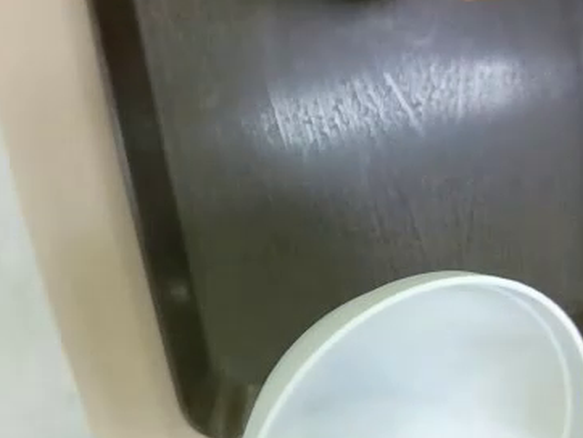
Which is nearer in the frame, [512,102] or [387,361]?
[387,361]

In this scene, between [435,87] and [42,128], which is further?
[435,87]

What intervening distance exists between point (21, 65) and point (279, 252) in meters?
0.163

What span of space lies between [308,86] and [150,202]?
0.096 metres

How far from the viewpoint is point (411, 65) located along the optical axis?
0.290 m

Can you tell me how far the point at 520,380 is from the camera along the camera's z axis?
0.567ft

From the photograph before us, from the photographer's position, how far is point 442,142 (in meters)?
0.300

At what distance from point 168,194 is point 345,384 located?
15.1 centimetres

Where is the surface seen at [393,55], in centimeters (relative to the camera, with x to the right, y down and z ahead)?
(5.3, -8.3, 28.8)

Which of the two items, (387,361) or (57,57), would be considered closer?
(387,361)

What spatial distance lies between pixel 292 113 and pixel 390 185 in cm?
6.3

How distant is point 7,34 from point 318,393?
23.0cm

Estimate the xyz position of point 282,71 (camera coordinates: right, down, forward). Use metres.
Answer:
(-0.003, -0.073, 0.283)

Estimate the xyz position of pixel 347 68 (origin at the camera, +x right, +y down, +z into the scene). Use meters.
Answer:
(0.029, -0.075, 0.287)

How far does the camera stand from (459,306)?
0.163 m

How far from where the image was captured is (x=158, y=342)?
0.299 metres

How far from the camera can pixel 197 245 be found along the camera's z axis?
0.963 ft

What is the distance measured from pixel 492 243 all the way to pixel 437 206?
41 millimetres

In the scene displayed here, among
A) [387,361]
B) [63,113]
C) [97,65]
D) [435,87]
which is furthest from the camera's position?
[435,87]

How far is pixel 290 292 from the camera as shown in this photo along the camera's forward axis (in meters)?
0.305

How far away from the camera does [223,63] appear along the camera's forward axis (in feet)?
0.913

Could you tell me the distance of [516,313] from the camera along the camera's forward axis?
163mm

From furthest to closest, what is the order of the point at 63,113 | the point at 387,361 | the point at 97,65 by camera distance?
the point at 63,113 > the point at 97,65 > the point at 387,361
